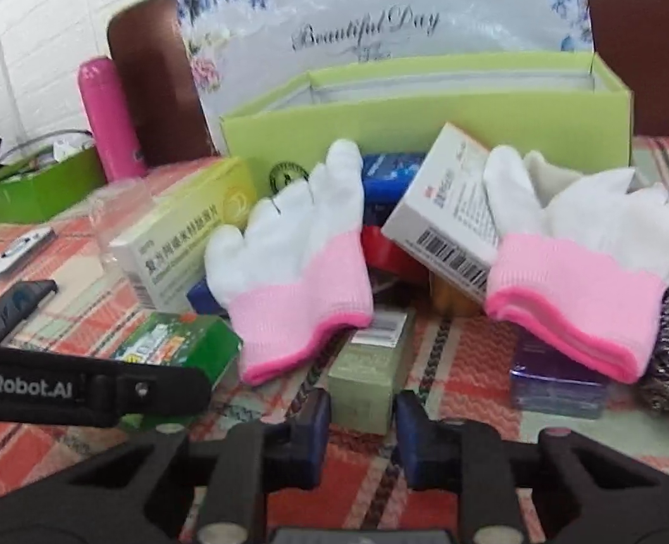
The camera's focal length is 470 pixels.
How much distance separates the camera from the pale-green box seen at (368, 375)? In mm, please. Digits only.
140
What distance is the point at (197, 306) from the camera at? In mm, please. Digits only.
273
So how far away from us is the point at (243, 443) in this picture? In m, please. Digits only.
0.086
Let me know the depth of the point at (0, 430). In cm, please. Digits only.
21.2
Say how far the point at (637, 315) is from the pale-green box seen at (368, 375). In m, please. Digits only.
0.100
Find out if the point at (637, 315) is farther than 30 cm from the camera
no
